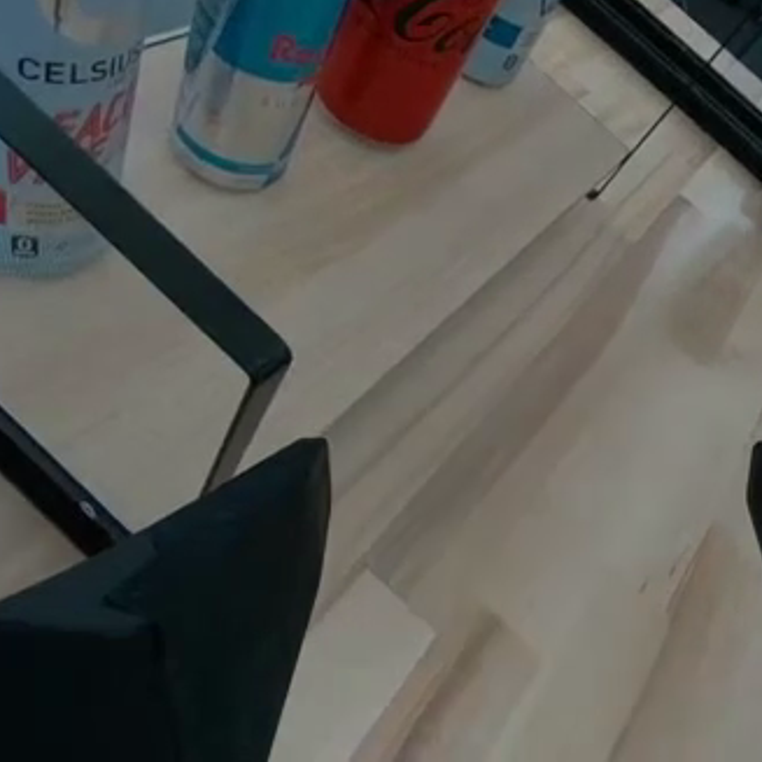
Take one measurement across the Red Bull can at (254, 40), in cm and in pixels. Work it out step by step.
True size ≈ 4.9 cm
Opposite edges: (194, 18), (321, 64)
Size in pixels = √((321 − 194)² + (64 − 18)²) = 135 px
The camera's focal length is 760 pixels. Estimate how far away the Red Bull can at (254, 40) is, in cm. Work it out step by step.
Distance from the camera = focal length × true size ÷ size in pixels = 760 × 4.9 ÷ 135 = 27.6 cm
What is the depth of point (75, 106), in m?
0.216
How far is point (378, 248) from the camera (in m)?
0.362
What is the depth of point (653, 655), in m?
0.365
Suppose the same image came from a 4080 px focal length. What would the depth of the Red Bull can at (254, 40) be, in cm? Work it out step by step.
Distance from the camera = focal length × true size ÷ size in pixels = 4080 × 4.9 ÷ 135 = 148.1 cm
